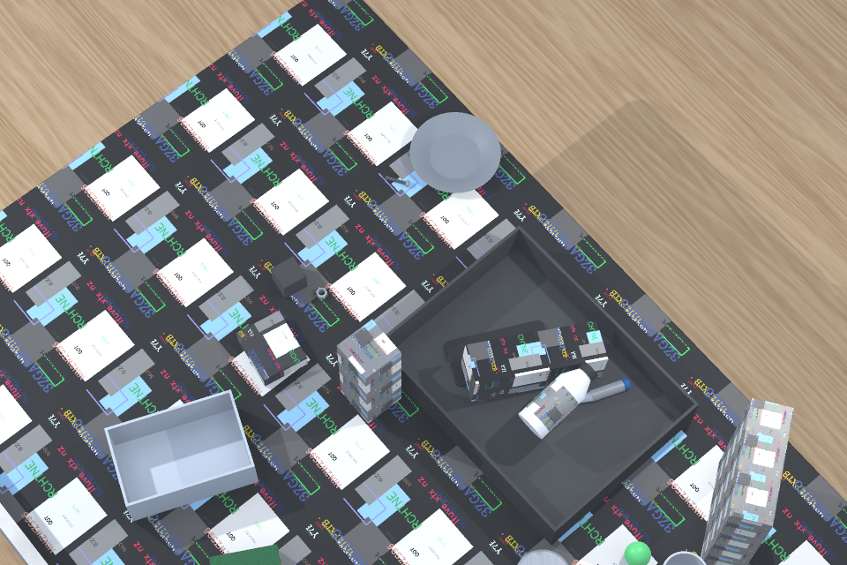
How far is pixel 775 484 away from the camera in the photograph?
2471mm

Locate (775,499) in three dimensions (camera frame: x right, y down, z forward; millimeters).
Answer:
(479, 294, 2462)

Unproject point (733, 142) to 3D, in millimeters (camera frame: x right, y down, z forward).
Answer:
(637, -287, 3726)

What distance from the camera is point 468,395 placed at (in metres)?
2.826

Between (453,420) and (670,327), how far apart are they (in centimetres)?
39.8

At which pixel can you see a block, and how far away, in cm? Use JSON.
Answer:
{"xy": [288, 277], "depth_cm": 286.1}

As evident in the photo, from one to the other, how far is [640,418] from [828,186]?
108.0cm

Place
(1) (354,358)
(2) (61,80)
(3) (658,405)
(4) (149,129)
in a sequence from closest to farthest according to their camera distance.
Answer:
(1) (354,358) < (3) (658,405) < (4) (149,129) < (2) (61,80)

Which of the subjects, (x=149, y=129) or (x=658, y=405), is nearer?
(x=658, y=405)

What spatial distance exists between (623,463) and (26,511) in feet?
2.994

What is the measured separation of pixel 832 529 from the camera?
274.7cm

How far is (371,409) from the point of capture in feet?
9.058

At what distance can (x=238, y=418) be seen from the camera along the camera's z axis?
2.730m

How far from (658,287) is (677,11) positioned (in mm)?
642

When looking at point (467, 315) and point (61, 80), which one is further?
point (61, 80)

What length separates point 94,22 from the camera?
3.828m

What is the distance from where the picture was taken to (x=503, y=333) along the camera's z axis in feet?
9.380

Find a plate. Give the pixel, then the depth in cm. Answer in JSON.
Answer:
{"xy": [455, 152], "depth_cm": 299.5}

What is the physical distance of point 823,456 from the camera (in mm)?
3456
